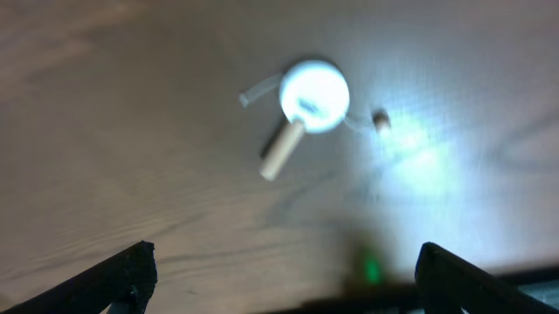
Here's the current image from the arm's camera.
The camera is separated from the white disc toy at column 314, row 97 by 207 mm.
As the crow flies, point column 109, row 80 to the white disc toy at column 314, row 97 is 163 mm.
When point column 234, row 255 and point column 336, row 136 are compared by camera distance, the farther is point column 234, row 255.
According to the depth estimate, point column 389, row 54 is 193 mm from the camera.
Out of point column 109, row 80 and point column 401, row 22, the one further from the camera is point column 109, row 80.
